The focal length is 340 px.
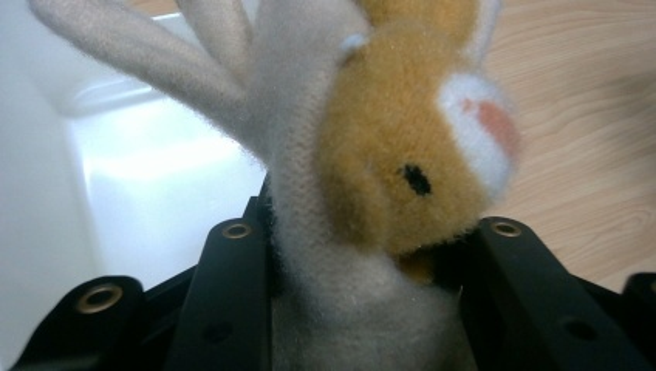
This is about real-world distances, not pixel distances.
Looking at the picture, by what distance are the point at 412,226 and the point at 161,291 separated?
0.173 ft

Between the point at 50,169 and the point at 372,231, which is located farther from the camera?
the point at 50,169

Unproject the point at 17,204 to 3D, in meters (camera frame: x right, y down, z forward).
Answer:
(-0.228, 0.014, 0.244)

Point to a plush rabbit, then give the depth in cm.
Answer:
(387, 155), 6.8 cm

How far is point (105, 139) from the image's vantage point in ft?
0.89

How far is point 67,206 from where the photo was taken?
0.25 meters

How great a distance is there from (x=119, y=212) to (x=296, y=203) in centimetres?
24.5

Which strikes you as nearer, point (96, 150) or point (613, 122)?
point (96, 150)

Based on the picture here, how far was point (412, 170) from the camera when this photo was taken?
0.07 metres

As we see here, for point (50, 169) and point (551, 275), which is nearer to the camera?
point (551, 275)

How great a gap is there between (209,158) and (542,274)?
0.860 feet

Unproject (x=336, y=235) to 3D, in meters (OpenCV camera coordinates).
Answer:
(0.002, 0.010, 0.071)

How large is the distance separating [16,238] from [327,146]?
0.934 feet

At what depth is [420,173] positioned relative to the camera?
68mm

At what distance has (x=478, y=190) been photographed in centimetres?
7.0

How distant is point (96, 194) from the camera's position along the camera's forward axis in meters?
0.26

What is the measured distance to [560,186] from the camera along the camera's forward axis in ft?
1.09

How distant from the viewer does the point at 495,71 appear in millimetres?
356
